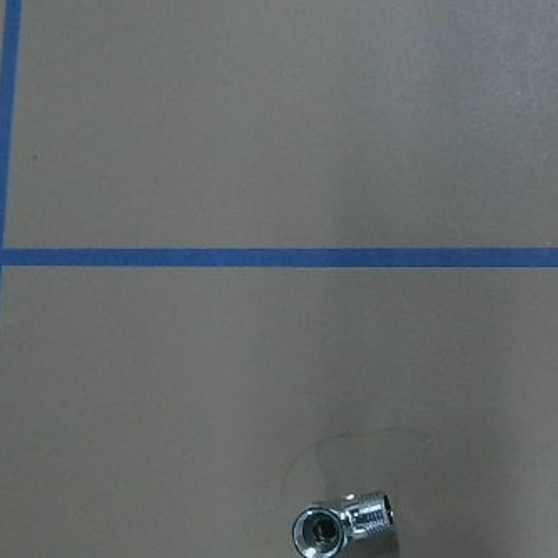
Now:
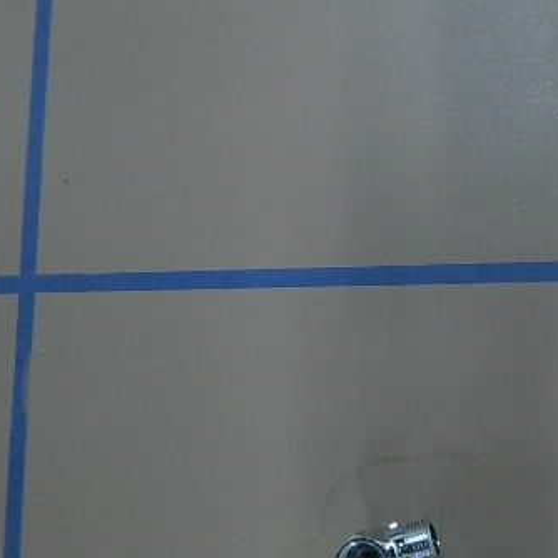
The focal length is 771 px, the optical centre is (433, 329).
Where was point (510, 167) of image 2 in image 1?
[470, 156]
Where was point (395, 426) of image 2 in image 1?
[353, 403]
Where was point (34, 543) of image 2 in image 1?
out of view
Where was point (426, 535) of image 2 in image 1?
[380, 506]
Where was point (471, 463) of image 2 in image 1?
[426, 439]
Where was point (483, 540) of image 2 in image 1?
[435, 512]
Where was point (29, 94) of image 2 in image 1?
out of view
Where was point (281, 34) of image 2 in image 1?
[251, 19]
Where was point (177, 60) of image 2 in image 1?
[148, 41]
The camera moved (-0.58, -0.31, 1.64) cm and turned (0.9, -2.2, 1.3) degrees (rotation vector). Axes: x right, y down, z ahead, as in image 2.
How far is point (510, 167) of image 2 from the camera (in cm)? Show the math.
In image 1: (470, 156)
Lens distortion: small
Corrected for the turn = (470, 156) rotated by (-0.9, 2.2, -1.3) degrees = (496, 167)
Parallax in x = 496 − 510 = -14 px
Pixels from centre = 496 − 433 = 63 px
Depth = (focal length × move right − pixels from centre × move ahead) / parallax = (771 × (-0.58) − 63 × 1.64) / (-14) = (-447.18 − 103.32) / (-14) = -550.5 / (-14) = 39.3 cm
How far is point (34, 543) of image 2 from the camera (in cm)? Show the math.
In image 1: out of view, so can't triangulate
Estimated depth ≈ 41.4 cm
